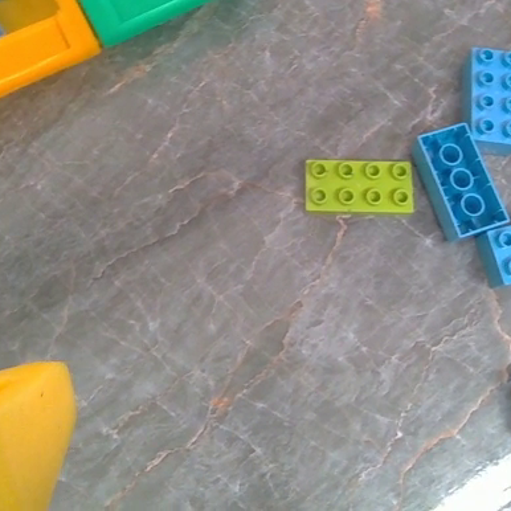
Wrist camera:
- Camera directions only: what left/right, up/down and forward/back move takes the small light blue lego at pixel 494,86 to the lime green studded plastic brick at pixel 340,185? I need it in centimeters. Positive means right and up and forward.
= -9.7, -6.2, -1.3
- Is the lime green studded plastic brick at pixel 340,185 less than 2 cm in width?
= Nope.
